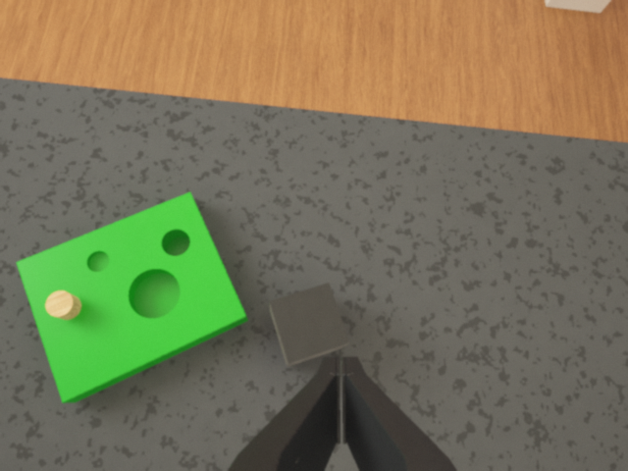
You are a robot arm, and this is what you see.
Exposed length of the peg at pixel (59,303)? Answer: 1.2 centimeters.
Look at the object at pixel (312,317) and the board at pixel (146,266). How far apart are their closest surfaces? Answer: 1.4 centimeters.
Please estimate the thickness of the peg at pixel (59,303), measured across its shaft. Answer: 1.4 centimeters.
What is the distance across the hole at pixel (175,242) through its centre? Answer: 1.6 centimeters.
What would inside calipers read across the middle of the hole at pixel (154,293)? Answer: 2.8 centimeters.
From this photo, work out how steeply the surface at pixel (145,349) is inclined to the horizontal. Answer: 0 deg.
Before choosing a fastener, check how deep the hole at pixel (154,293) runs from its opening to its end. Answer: 1.2 centimeters.
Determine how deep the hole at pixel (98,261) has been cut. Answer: 0.4 centimeters.
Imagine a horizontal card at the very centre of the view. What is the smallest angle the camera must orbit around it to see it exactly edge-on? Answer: 71 deg.
